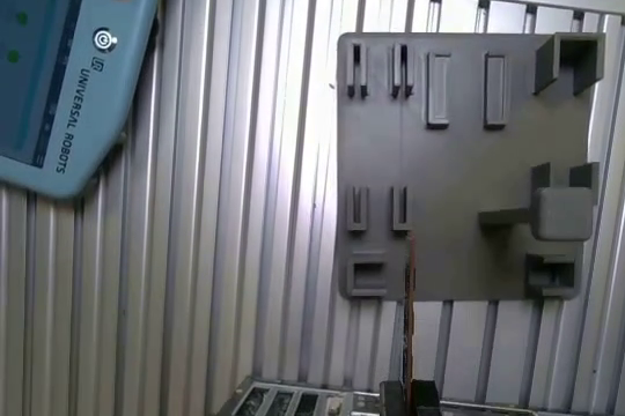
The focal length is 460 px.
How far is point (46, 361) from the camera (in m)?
0.391
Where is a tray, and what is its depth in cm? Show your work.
Pixel: (463, 169)
Endpoints: (471, 34), (471, 301)
Apparent size = 301 - 34 = 267 px
Real size ≈ 21.6 cm
Distance from the camera = focal length * real size / apparent size = 460 * 21.6 / 267 = 37.2 cm
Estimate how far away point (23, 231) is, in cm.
37.7
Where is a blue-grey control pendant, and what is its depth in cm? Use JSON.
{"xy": [58, 89], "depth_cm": 33.2}
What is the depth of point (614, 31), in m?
0.370
